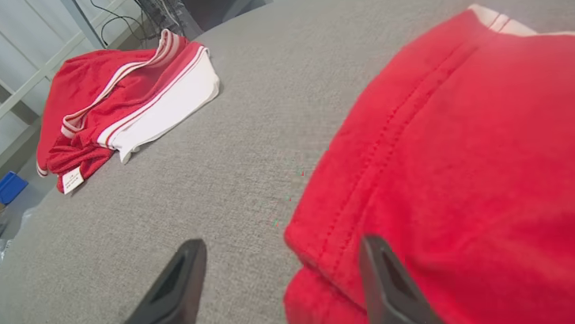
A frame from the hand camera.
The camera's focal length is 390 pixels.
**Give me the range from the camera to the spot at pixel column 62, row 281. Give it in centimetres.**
30.6 cm

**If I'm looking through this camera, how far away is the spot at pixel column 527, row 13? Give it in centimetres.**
24.3 cm

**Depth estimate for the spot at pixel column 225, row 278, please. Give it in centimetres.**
21.3 cm

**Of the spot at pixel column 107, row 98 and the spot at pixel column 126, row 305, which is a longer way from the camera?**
The spot at pixel column 107, row 98

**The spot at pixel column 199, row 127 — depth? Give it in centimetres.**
34.1 cm

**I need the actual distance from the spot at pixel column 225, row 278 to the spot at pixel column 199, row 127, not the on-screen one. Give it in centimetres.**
16.4 cm

